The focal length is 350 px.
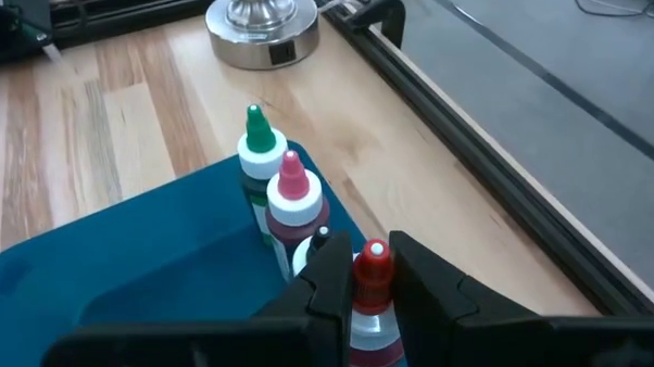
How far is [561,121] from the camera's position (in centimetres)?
155.3

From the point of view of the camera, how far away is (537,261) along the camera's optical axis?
0.251 m

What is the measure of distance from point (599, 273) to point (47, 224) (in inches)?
15.97

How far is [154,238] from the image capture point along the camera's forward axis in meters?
0.233

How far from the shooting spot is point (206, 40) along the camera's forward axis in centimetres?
42.2

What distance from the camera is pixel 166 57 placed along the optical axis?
0.404 metres

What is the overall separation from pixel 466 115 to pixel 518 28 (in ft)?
6.861

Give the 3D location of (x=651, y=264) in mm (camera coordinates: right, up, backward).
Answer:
(1096, -273, -1151)

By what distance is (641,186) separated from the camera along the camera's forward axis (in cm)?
133.8

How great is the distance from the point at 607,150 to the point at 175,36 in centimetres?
171.2

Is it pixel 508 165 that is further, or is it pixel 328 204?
pixel 508 165

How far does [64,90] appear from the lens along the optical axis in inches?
14.66

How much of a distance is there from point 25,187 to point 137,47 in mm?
204

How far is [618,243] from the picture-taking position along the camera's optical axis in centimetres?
119.7

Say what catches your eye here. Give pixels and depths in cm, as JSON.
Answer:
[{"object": "pink-tipped bottle", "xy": [293, 191], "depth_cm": 16.6}, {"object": "green-tipped bottle", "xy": [259, 137], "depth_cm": 18.2}, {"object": "red-tipped bottle", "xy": [369, 270], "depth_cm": 9.1}]

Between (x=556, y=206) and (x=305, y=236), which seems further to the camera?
(x=556, y=206)

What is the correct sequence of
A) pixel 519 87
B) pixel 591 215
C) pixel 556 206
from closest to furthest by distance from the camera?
pixel 556 206 → pixel 591 215 → pixel 519 87

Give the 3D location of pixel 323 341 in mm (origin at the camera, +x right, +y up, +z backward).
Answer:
(0, -19, -43)
